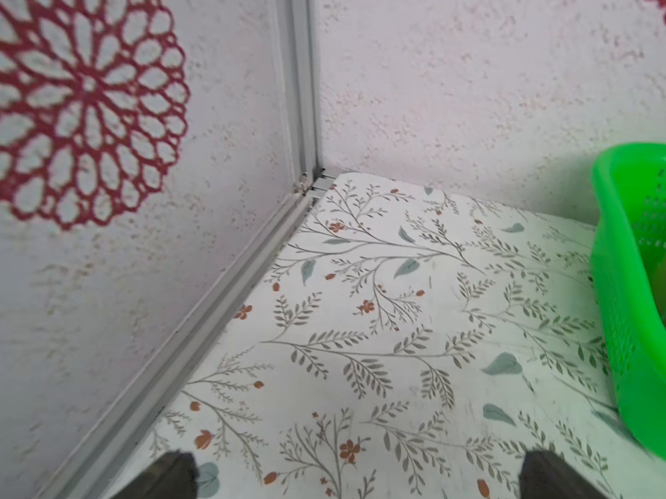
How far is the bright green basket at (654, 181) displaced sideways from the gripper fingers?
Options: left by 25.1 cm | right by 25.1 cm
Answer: right by 25.1 cm
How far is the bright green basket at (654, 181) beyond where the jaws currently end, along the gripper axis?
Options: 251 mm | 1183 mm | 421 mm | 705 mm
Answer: 251 mm
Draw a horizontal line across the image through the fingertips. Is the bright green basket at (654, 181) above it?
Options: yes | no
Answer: yes
